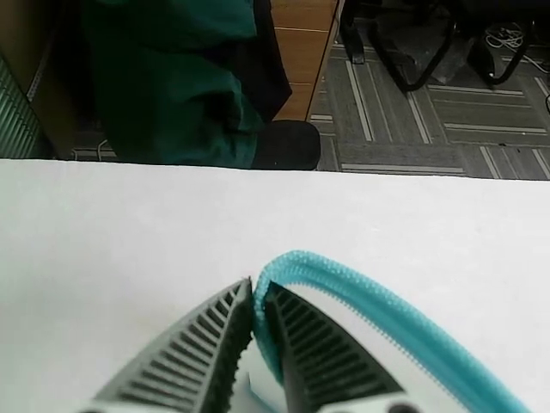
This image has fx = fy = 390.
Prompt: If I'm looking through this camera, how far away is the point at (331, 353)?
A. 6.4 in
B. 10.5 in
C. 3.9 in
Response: C.

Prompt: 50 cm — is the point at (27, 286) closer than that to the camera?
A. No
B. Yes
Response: B.

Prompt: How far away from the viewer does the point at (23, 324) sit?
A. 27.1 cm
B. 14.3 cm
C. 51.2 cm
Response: A.

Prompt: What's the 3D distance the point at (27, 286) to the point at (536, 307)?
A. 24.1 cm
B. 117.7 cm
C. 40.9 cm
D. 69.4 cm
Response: C.

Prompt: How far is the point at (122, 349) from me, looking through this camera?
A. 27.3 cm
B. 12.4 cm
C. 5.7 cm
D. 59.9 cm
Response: A.

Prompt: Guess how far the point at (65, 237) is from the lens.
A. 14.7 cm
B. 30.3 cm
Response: B.

